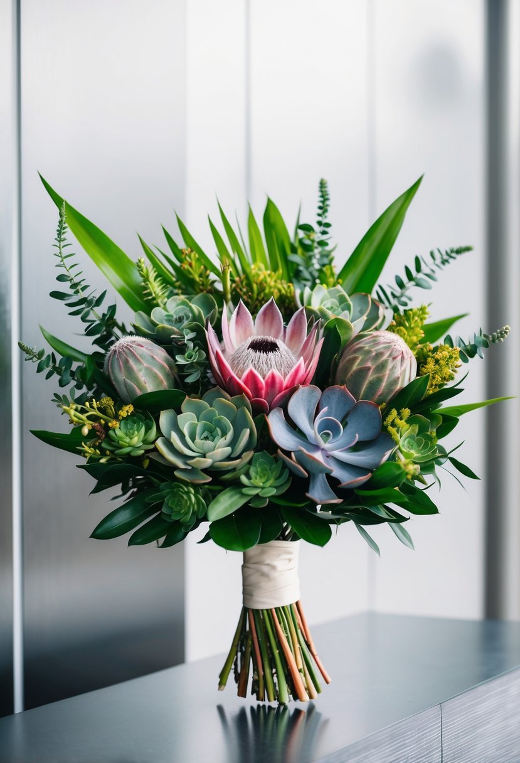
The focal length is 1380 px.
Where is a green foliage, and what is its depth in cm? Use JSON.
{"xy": [376, 246], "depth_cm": 123.9}
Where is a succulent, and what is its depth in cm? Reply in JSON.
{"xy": [330, 440], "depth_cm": 108.0}
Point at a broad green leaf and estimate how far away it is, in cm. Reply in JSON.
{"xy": [103, 254], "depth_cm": 119.1}
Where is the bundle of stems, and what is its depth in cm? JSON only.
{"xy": [275, 656], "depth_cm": 116.0}
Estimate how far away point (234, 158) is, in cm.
160.5
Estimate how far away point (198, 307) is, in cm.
114.9
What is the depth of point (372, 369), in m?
1.097
